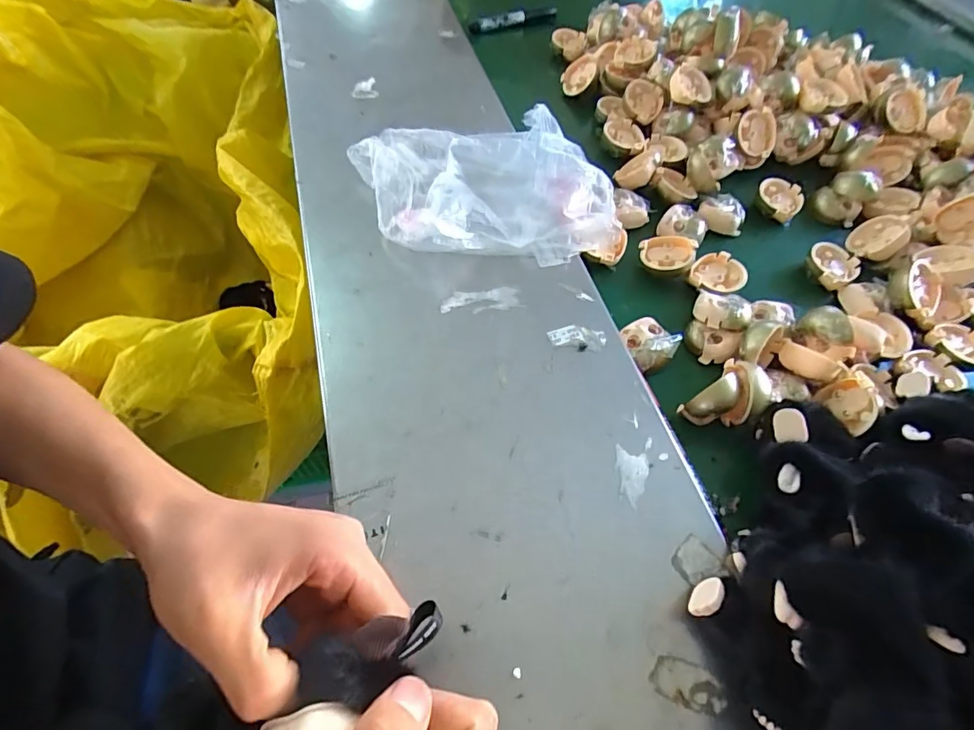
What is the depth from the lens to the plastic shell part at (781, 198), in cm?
52.9
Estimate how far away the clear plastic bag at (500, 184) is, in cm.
45.6
